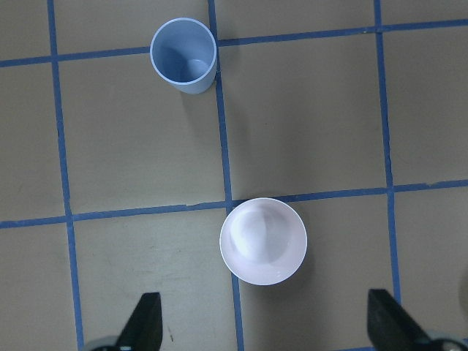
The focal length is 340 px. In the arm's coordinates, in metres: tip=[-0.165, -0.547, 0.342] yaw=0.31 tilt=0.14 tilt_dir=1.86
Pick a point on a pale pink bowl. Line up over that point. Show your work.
Pale pink bowl: at (264, 239)
Going straight down, the gripper lands at: (246, 222)
Gap right in the image: about 0.027 m
Gap up in the image: about -0.025 m
Image right, in the arm's axes = (cos(yaw), sin(yaw)) = (cos(0.31), sin(0.31)) = (0.952, 0.305)
Image up, in the arm's axes = (-sin(yaw), cos(yaw)) = (-0.305, 0.952)
Move = gap right * image right + gap up * image up = 0.027 * (0.952, 0.305) + (-0.025) * (-0.305, 0.952) = (0.033, -0.016) m
Target = tip + move = (-0.165, -0.547) + (0.033, -0.016) = (-0.132, -0.563) m
Distance to move = sqrt(0.033^2 + (-0.016)^2) = 0.037 m
Lined up already (within 0.02 m)? 0.037 >= 0.02, so no
